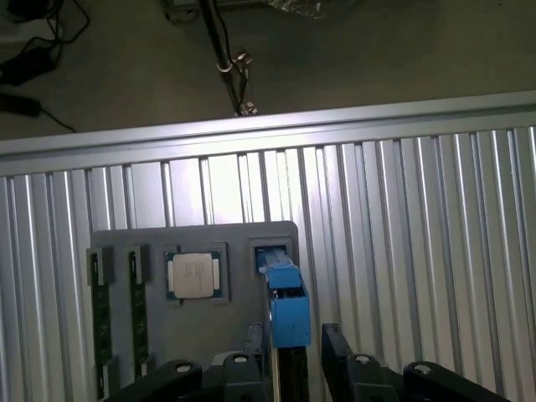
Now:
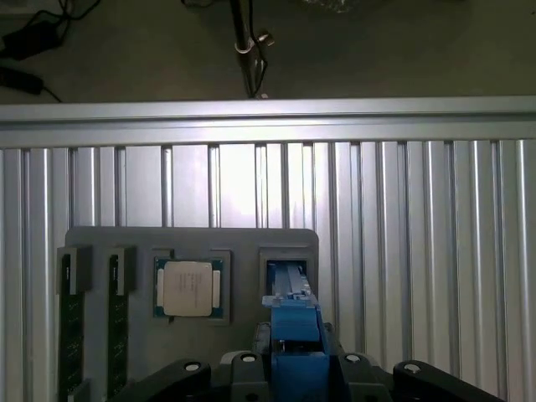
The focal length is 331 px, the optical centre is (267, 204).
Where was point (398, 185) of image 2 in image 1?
[357, 178]
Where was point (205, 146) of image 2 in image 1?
[196, 159]
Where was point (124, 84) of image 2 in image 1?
[117, 100]
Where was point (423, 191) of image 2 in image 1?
[378, 182]
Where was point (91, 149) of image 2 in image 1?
[103, 169]
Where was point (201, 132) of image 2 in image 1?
[192, 148]
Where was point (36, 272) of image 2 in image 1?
[67, 272]
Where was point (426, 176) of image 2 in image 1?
[380, 169]
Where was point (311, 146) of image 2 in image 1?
[284, 152]
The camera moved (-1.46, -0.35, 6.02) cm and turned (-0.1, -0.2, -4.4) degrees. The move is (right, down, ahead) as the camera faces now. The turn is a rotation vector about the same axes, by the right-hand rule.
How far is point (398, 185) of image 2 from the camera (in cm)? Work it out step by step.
Match in image 1: (357, 178)
Lens distortion: small
Corrected for the turn = (357, 178) rotated by (0.1, 0.2, 4.4) degrees = (360, 184)
Disparity in x = 360 - 398 = -38 px
Pixels from centre = 360 - 267 = 93 px
Depth = (focal length * move right - pixels from centre * move ahead) / disparity = (331 * (-1.46) - 93 * 6.02) / (-38) = (-483.26 - 559.86) / (-38) = -1043.12 / (-38) = 27.5 cm
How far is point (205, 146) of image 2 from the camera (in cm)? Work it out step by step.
Match in image 1: (196, 159)
Lens distortion: small
Corrected for the turn = (196, 159) rotated by (0.1, 0.2, 4.4) degrees = (201, 153)
Disparity in y = 153 - 146 = 7 px, too small to triangulate
Depth ~ 27.3 cm
